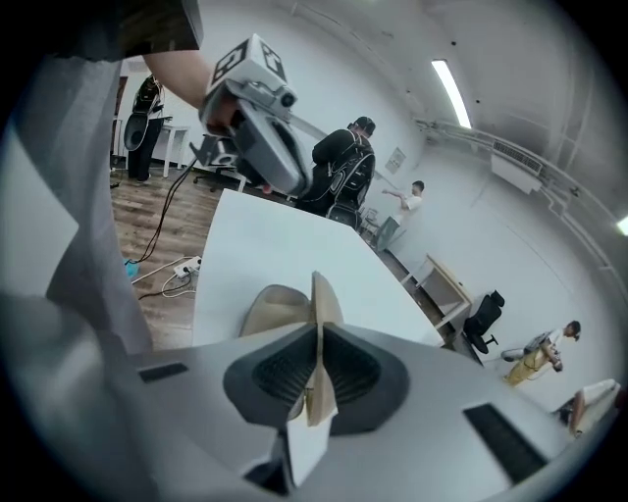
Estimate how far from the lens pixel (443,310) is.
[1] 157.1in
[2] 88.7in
2
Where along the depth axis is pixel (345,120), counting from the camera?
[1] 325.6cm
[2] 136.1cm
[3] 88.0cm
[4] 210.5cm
4
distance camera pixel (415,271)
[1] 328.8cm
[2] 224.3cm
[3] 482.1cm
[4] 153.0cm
2
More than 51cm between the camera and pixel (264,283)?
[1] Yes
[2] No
2
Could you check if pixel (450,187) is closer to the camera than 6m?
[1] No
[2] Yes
2
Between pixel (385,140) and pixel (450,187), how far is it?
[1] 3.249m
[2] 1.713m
2
